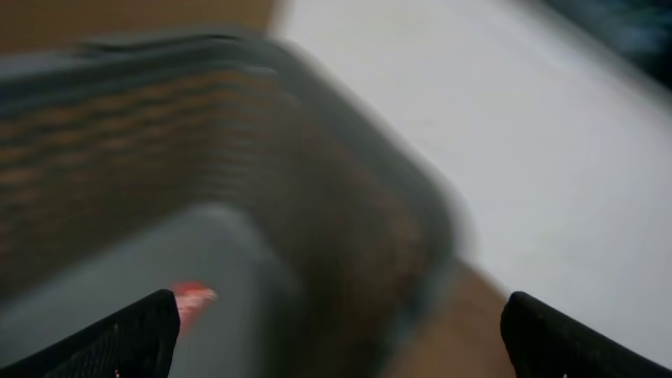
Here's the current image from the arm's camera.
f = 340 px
Please report the distance between the fingertips and the basket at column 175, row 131. In centimeters, please. No need to be exact. Answer: Roughly 31 centimetres.
